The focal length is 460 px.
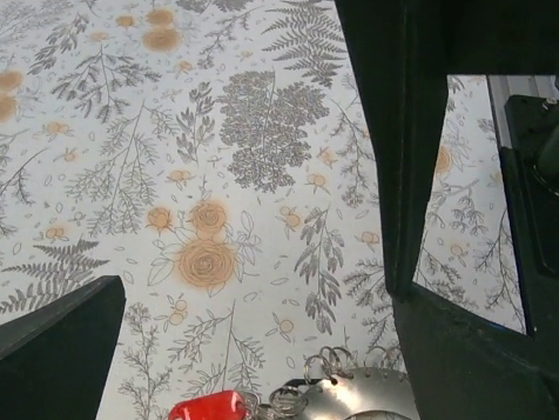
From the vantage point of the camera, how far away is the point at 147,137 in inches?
16.31

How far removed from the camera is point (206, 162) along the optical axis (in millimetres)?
400

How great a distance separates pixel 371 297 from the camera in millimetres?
334

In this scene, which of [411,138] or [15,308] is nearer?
[411,138]

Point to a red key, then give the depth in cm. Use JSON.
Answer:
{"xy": [206, 414], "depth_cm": 27.5}

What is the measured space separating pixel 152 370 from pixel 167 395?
0.067 ft

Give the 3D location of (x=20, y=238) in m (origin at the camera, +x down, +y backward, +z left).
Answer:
(0.022, -0.346, 0.200)

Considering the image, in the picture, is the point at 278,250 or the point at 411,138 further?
the point at 278,250

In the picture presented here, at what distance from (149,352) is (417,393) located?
0.722 feet

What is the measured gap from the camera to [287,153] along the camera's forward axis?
412 mm

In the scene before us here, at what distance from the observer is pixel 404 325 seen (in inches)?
5.42

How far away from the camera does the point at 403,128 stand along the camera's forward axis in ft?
0.368

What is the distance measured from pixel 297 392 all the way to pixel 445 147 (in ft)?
0.855

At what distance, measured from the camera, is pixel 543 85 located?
1.585ft

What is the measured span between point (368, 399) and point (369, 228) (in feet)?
0.438

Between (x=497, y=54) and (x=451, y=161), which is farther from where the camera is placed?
(x=451, y=161)

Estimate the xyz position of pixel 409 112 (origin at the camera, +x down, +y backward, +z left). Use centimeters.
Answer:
(-2.3, -11.1, -3.0)

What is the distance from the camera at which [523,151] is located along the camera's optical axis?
419 millimetres
